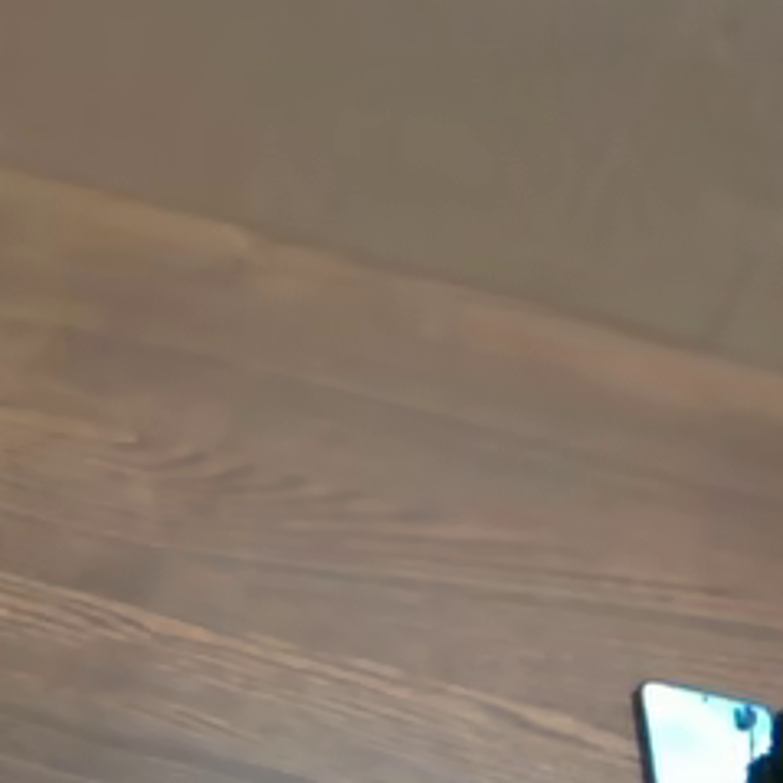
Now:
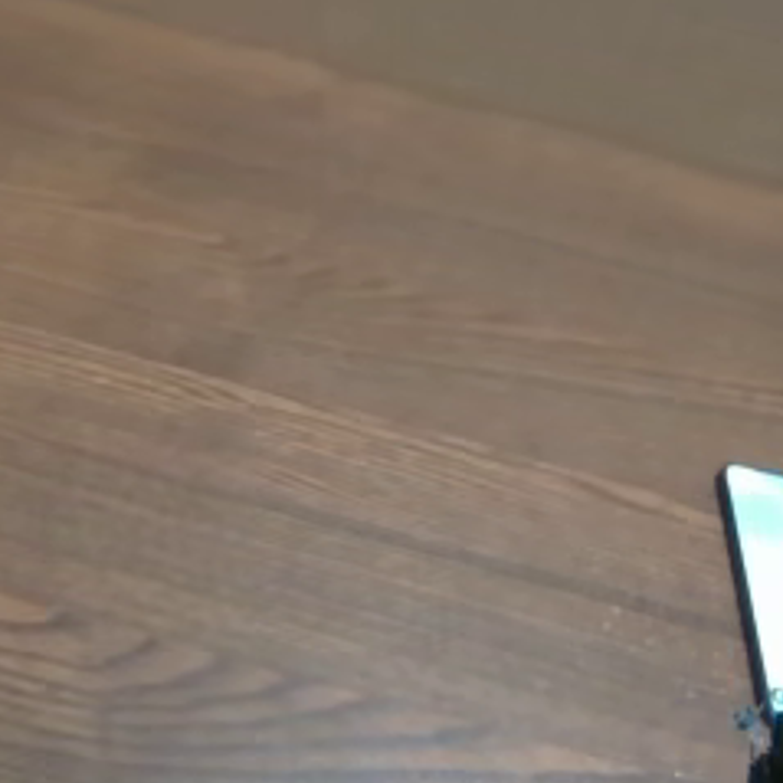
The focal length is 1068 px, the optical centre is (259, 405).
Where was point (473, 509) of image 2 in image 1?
[382, 746]
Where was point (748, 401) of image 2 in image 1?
[667, 601]
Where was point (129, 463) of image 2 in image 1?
[26, 711]
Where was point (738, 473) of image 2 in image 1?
[655, 690]
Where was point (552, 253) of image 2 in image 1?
[473, 438]
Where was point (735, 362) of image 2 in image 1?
[655, 555]
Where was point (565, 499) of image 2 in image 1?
[477, 729]
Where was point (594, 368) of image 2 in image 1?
[512, 571]
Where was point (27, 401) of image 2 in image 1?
out of view
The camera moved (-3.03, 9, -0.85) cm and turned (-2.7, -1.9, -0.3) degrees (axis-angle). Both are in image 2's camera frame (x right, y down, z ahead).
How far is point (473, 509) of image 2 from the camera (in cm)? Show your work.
Same point in image 1: (382, 746)
Lens distortion: small
Corrected for the turn = (382, 746) rotated by (2.7, 1.9, 0.3) degrees = (414, 693)
Disparity in y = 693 - 509 = 184 px
Pixels from centre = 693 - 405 = 288 px
Depth = (focal length * move down - pixels from centre * move ahead) / disparity = (1068 * 9 - 288 * (-0.85)) / 184 = (9612 - (-244.8)) / 184 = 9856.8 / 184 = 53.6 cm
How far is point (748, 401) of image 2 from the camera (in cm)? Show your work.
Same point in image 1: (667, 601)
Lens distortion: small
Corrected for the turn = (667, 601) rotated by (2.7, 1.9, 0.3) degrees = (704, 554)
Disparity in y = 554 - 401 = 153 px
Pixels from centre = 554 - 405 = 149 px
Depth = (focal length * move down - pixels from centre * move ahead) / disparity = (1068 * 9 - 149 * (-0.85)) / 153 = (9612 - (-126.65)) / 153 = 9738.65 / 153 = 63.7 cm
